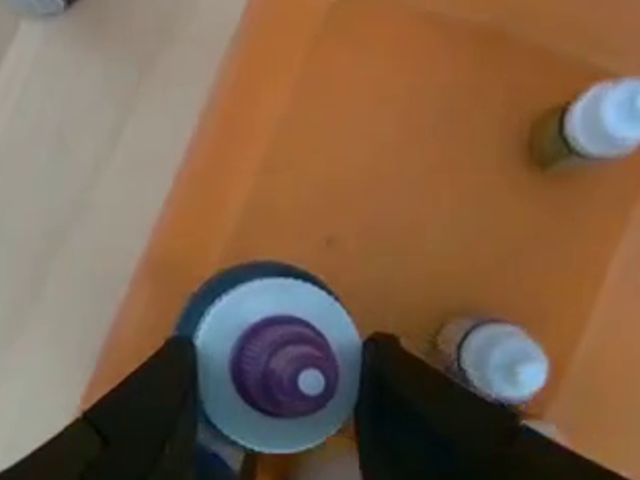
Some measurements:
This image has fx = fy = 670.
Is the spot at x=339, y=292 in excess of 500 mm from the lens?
no
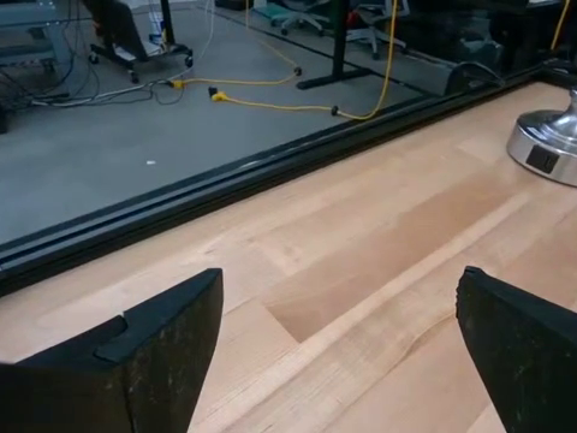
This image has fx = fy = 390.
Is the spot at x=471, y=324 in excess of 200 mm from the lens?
no
